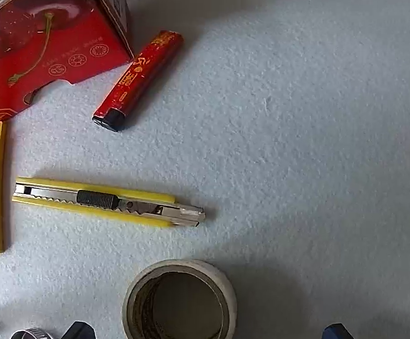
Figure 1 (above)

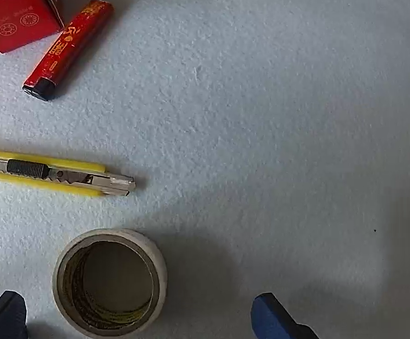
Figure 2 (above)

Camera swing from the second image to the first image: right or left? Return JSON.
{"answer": "left"}
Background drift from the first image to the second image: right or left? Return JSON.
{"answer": "left"}
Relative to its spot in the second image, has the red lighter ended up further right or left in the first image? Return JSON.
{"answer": "right"}
